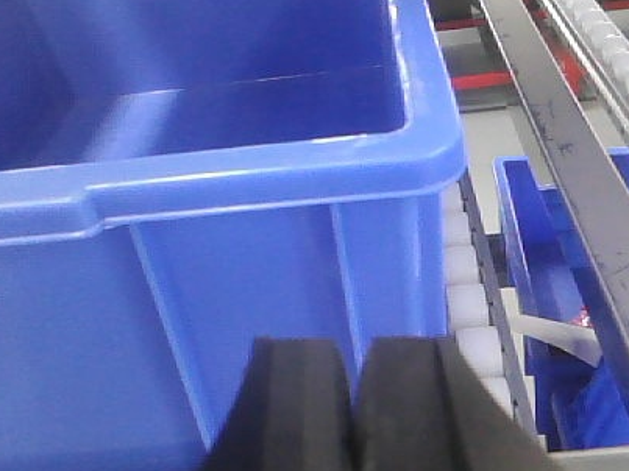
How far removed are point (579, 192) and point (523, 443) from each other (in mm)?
397

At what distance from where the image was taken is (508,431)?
0.298ft

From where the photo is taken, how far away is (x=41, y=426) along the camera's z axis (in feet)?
1.065

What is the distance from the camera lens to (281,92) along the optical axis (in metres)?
0.681

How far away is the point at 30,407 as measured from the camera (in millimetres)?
318

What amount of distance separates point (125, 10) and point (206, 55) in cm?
7.8

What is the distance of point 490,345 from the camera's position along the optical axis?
0.400m

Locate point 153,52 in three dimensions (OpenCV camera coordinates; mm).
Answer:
(-145, -166, 697)

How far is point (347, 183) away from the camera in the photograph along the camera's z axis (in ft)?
0.787

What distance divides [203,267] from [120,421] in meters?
0.091

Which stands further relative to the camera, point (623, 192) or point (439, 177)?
point (623, 192)

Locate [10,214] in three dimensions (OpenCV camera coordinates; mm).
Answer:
(-93, -7, 243)

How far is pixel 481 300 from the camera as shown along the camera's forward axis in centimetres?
42.9

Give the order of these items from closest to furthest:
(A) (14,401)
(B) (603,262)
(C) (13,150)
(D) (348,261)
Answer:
1. (D) (348,261)
2. (A) (14,401)
3. (B) (603,262)
4. (C) (13,150)

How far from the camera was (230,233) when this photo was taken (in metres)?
0.261

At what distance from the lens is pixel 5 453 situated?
334 millimetres

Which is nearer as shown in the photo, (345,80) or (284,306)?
(284,306)

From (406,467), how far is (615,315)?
318mm

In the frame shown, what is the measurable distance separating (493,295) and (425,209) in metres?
0.192

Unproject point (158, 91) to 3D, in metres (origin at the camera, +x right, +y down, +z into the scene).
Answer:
(-0.144, -0.134, 0.718)

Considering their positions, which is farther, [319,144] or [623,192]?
[623,192]

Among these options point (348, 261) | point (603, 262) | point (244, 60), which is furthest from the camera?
point (244, 60)

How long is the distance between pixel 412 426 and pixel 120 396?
24.1 centimetres
